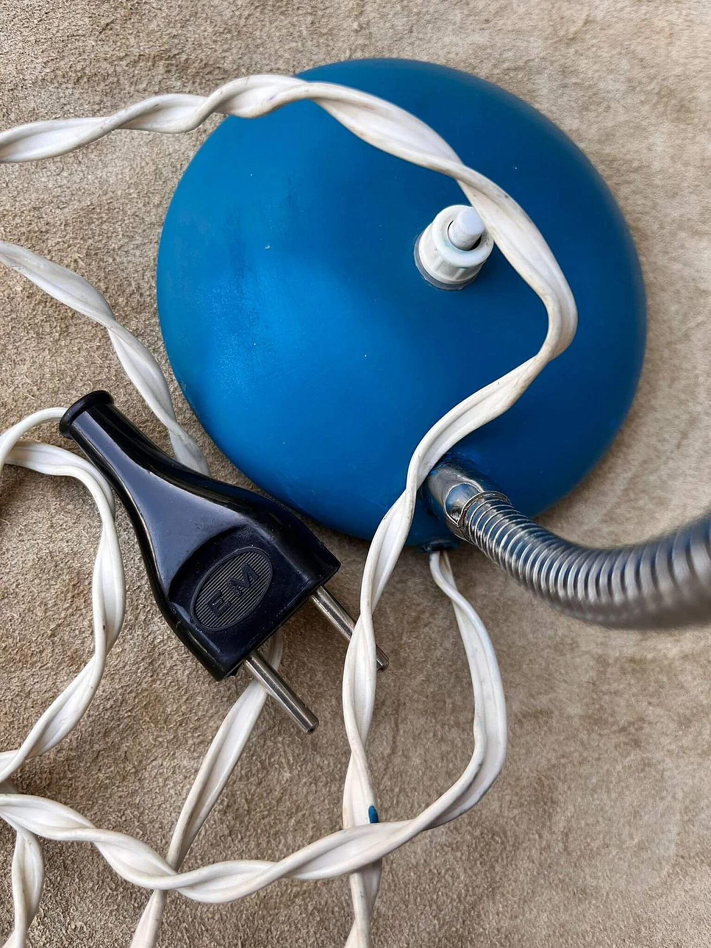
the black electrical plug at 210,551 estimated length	8 centimetres
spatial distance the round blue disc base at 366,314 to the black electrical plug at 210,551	5 centimetres
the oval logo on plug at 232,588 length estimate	2 centimetres
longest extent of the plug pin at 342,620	2 centimetres
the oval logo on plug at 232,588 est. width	1 centimetre
